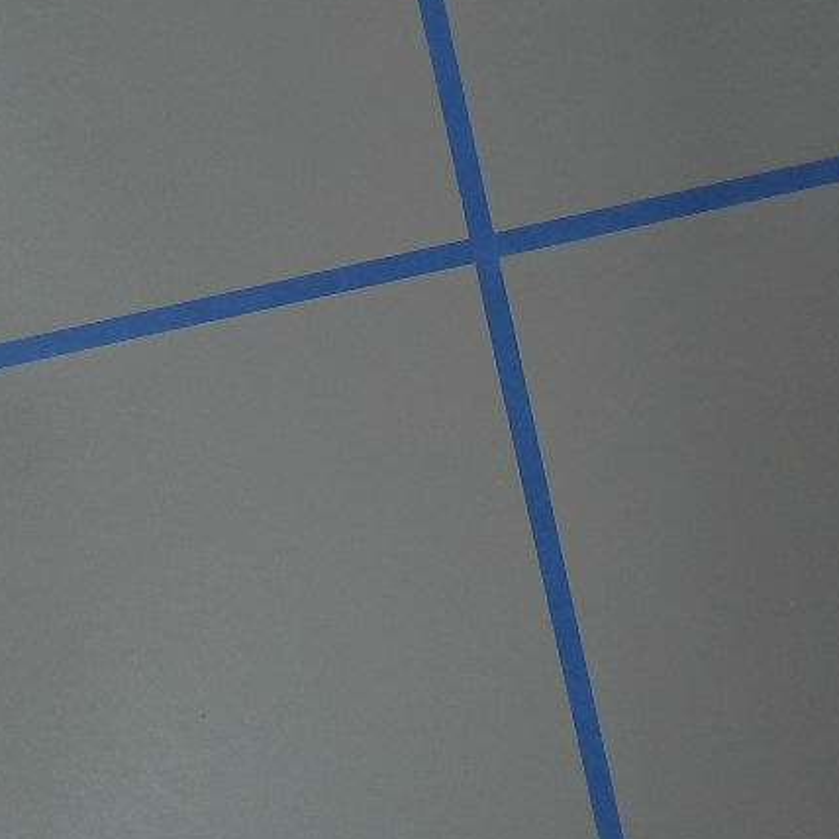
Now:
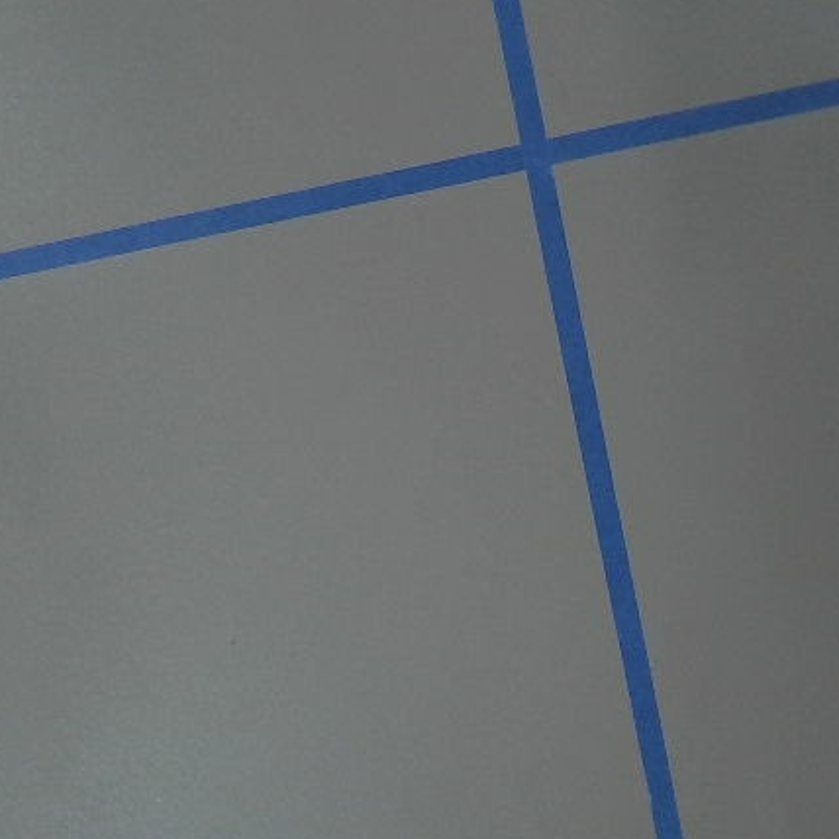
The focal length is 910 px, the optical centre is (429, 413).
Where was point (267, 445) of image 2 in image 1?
[233, 528]
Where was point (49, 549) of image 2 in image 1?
[28, 629]
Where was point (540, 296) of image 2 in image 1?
[490, 383]
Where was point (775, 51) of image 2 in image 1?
[710, 146]
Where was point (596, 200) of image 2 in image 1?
[543, 291]
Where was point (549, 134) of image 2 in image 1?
[496, 228]
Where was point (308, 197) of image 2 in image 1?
[268, 291]
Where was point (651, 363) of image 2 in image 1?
[598, 445]
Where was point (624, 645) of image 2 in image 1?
[578, 715]
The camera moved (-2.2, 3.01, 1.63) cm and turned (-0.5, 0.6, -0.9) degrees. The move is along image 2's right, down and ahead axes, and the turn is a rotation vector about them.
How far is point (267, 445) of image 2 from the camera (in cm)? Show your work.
Match in image 1: (233, 528)
Lens distortion: small
Without the rotation = (233, 528) rotated by (0.5, -0.6, 0.9) degrees = (221, 517)
Parallax in y = 517 − 445 = 72 px
Pixels from centre = 517 − 413 = 104 px
Depth = (focal length × move down − pixels from centre × move ahead) ÷ parallax = (910 × 3.01 − 104 × 1.63) ÷ 72 = (2739.1 − 169.52) ÷ 72 = 2569.58 ÷ 72 = 35.7 cm
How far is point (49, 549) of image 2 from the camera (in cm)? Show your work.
Match in image 1: (28, 629)
Lens distortion: small
Without the rotation = (28, 629) rotated by (0.5, -0.6, 0.9) degrees = (14, 615)
Parallax in y = 615 − 549 = 66 px
Pixels from centre = 615 − 413 = 202 px
Depth = (focal length × move down − pixels from centre × move ahead) ÷ parallax = (910 × 3.01 − 202 × 1.63) ÷ 66 = (2739.1 − 329.26) ÷ 66 = 2409.84 ÷ 66 = 36.5 cm
